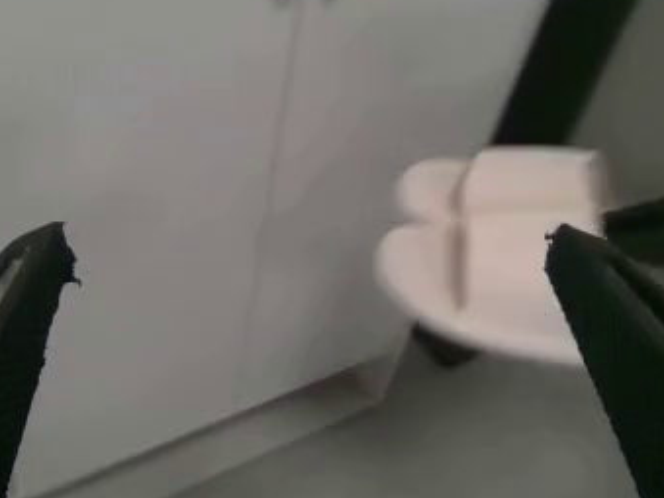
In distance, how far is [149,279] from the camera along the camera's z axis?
1.543 feet

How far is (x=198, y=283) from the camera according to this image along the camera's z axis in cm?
51.3

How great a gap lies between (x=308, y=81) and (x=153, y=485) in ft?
1.732

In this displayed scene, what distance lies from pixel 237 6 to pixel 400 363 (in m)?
0.700

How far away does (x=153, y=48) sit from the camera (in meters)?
0.358

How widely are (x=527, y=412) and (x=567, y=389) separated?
0.089m

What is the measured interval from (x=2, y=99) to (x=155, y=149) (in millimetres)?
105

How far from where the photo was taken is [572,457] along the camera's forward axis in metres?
0.953

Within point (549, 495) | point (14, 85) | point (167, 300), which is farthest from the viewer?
point (549, 495)

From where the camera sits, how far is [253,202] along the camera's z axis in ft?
1.612

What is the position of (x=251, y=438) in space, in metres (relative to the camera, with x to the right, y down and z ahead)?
(-0.108, 0.249, 0.821)

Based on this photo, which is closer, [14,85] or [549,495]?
[14,85]

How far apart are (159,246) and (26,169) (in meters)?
0.127

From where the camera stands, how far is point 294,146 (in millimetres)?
482

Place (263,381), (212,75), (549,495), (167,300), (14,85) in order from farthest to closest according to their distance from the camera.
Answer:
(549,495), (263,381), (167,300), (212,75), (14,85)

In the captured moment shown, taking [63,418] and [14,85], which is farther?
[63,418]

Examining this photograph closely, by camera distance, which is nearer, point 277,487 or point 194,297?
point 194,297

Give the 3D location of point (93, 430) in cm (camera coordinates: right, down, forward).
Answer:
(-21.5, 16.2, 54.3)

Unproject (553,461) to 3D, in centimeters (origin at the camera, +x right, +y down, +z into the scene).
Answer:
(31.4, 30.7, 94.1)

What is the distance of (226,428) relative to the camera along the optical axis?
0.808 metres

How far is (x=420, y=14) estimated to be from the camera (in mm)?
486

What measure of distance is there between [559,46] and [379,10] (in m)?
0.247

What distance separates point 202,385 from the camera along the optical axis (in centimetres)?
61.7
